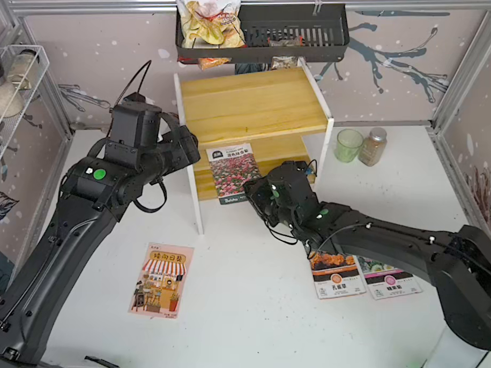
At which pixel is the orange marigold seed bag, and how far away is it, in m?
(335, 275), 0.921 m
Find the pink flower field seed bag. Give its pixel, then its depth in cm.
(230, 166), 92.3 cm
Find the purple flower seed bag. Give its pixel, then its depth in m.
(384, 280), 0.908 m
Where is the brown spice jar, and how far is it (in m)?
(372, 148), 1.073 m
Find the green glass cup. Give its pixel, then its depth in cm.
(349, 141), 113.9 cm
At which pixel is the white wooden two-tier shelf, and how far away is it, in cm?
(284, 115), 79.2 cm
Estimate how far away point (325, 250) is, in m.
0.660
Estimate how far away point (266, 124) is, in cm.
77.0
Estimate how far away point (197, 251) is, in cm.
96.5
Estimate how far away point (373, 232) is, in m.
0.584
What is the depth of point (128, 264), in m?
0.942
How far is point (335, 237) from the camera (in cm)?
62.2
